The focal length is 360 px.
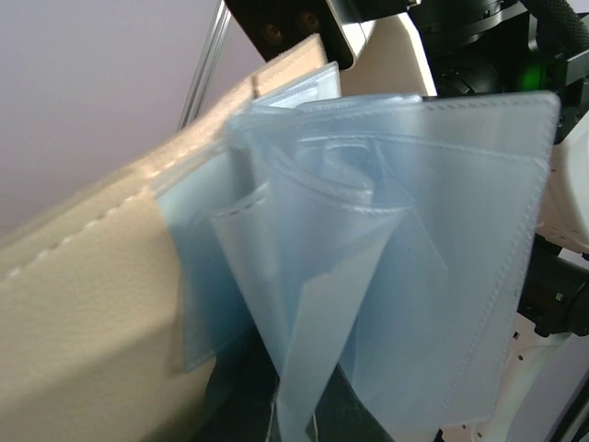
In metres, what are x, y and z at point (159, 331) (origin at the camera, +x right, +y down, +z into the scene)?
(-0.027, 0.023, 0.072)

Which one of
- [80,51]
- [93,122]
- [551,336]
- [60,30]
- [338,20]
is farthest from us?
[93,122]

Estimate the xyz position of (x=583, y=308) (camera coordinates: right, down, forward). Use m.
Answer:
(0.277, 0.086, 0.338)

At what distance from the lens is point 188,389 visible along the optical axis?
0.273 feet

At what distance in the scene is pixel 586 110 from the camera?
214 millimetres

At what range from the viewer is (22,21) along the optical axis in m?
0.50

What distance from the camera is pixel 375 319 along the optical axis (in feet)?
0.32

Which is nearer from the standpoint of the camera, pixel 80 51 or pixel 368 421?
pixel 368 421

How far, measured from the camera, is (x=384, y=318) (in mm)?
99

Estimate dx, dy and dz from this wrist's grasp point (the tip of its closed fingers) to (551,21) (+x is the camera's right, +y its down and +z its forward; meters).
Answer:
(0.138, -0.139, 0.095)

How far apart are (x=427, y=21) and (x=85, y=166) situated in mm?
698

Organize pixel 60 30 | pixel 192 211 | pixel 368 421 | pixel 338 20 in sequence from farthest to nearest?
pixel 60 30
pixel 338 20
pixel 192 211
pixel 368 421

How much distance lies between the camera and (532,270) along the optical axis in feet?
1.21

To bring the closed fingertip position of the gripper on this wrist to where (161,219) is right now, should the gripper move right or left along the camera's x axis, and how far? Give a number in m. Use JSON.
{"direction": "left", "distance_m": 0.025}

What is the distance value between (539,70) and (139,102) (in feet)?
2.39

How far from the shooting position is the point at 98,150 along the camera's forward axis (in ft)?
2.32

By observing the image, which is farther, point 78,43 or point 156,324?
point 78,43

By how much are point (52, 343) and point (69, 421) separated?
17 mm

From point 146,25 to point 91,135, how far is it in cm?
23.6

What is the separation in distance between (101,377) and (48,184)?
70.8 centimetres

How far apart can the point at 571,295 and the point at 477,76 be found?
0.27 m

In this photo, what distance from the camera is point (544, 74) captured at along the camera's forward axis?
20.4cm

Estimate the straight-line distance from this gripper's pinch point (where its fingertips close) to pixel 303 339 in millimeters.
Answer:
21

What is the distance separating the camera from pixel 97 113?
669mm

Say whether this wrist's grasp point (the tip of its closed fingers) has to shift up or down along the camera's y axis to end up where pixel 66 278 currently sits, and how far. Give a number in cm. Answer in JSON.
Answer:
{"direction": "up", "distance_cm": 2.4}

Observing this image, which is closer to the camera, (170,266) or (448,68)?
(170,266)

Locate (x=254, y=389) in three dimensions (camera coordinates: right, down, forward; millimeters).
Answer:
(-6, 29, 60)
